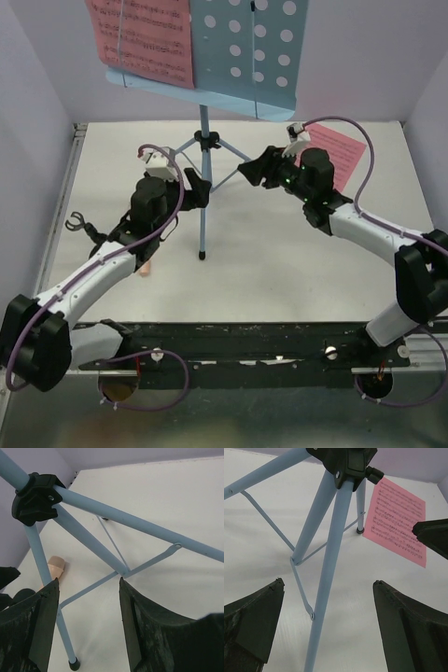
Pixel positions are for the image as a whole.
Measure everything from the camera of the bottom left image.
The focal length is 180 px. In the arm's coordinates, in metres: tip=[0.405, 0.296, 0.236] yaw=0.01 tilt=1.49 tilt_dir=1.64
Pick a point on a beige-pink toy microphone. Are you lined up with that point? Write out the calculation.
Beige-pink toy microphone: at (56, 567)
Where the gripper would land if lowered vertically: (163, 634)
Offset right in the picture: about -0.225 m
Offset up in the picture: about 0.185 m
Picture right, in the arm's axes = (cos(yaw), sin(yaw)) = (cos(0.01), sin(0.01)) = (1.000, 0.010)
Picture up, in the arm's axes = (-sin(yaw), cos(yaw)) = (-0.010, 1.000)
Move = offset right * picture right + offset up * picture up = -0.225 * (1.000, 0.010) + 0.185 * (-0.010, 1.000) = (-0.227, 0.183) m
Target = tip + move = (0.405, 0.296) + (-0.227, 0.183) = (0.178, 0.479) m
Length of the move = sqrt((-0.227)^2 + 0.183^2) = 0.292 m
Lined up (within 0.02 m)? 0.292 >= 0.02, so no
